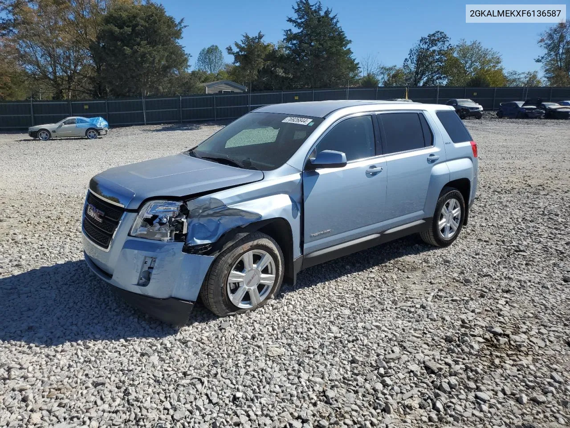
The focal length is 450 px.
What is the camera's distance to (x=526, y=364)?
3400mm

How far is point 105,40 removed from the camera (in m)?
37.0

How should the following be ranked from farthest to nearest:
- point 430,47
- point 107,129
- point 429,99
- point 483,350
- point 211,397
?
point 430,47 > point 429,99 > point 107,129 > point 483,350 > point 211,397

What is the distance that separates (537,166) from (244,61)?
37.6m

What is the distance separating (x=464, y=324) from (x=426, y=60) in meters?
59.6

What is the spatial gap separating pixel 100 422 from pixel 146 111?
1247 inches

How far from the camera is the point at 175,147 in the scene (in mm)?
18094

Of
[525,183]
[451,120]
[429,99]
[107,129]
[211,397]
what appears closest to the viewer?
[211,397]

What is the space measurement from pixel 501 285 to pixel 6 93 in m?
46.9

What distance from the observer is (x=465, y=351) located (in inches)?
140

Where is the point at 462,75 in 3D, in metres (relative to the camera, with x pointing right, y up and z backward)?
(24.60, 19.23, -62.50)

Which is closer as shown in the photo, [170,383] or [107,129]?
[170,383]

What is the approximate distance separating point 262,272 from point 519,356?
2.21 metres

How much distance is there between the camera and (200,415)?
2.86 metres

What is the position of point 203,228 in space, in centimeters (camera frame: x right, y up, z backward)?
(-66, -12, -364)

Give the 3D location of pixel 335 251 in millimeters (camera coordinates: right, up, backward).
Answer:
(523, -382, -4625)

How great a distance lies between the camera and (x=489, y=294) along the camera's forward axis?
456 centimetres

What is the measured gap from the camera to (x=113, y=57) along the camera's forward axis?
37031mm

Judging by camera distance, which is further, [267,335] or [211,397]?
[267,335]

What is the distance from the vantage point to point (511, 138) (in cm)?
2077

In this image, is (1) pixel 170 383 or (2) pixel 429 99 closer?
(1) pixel 170 383

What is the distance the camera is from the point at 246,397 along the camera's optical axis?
3.03m

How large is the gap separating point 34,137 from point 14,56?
66.1ft
